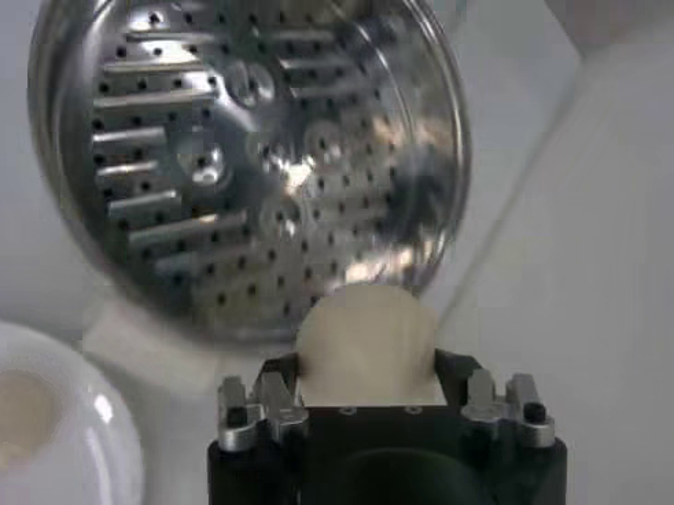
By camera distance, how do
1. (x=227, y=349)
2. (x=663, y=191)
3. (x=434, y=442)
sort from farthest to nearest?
(x=663, y=191) → (x=227, y=349) → (x=434, y=442)

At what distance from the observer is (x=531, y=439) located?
0.471 feet

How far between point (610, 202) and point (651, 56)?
28.0 cm

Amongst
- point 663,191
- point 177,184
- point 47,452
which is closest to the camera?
point 177,184

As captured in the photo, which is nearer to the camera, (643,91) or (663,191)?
(663,191)

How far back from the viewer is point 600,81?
704 mm

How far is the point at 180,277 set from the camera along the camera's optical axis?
337mm

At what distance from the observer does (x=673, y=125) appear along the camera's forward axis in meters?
0.538

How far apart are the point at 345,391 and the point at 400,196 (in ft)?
0.723

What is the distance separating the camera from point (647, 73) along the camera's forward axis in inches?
24.95

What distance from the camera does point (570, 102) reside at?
0.731 meters

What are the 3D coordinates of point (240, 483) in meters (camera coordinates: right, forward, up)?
(-0.028, 0.133, -0.068)

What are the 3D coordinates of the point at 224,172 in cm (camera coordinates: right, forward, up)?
(-8.6, 35.0, 6.1)

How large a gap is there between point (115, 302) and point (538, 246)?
1.668 ft

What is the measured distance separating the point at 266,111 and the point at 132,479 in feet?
1.195

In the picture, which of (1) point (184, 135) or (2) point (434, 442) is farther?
(1) point (184, 135)

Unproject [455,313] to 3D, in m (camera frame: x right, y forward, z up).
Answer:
(0.163, 0.620, -0.084)

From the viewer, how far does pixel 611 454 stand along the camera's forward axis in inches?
14.61

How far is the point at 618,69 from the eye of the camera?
690 millimetres

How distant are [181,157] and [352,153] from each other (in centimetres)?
14.1

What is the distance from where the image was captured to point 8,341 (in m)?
0.392

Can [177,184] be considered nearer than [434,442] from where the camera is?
No

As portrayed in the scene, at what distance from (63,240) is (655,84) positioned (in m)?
0.747
